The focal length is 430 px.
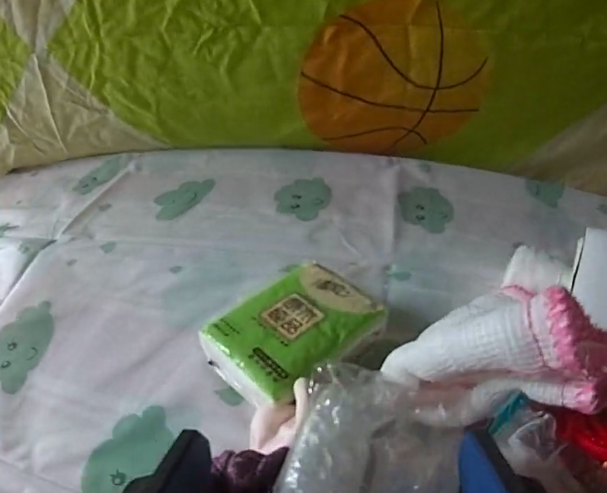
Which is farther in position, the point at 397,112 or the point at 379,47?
the point at 397,112

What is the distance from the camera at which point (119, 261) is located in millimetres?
265

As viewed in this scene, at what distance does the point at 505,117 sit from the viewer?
0.320 meters

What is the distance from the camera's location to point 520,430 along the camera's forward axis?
117mm

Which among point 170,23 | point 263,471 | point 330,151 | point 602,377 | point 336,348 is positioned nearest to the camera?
point 602,377

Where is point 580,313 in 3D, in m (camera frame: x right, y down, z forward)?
(0.078, 0.016, 0.101)

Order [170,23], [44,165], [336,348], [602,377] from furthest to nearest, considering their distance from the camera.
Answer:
[44,165], [170,23], [336,348], [602,377]

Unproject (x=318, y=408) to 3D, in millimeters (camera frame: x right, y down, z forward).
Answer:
(4, 45, 113)

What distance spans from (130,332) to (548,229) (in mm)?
301

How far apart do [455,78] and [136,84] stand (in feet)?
0.864

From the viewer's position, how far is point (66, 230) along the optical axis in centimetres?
30.5

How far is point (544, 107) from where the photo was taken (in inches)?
11.99

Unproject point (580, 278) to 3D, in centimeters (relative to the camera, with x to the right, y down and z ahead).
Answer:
(12.9, 1.0, 16.9)

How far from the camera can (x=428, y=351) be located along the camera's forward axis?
0.134 metres

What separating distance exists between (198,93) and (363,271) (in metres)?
0.214

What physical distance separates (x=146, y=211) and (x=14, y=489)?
0.226 meters

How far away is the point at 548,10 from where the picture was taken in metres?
0.245

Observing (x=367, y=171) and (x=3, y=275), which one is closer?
(x=3, y=275)

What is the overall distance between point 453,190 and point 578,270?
6.79 inches

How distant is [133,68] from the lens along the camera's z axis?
328 millimetres

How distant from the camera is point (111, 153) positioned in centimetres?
40.5

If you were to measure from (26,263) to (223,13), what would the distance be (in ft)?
0.775

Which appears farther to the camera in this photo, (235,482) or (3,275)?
(3,275)
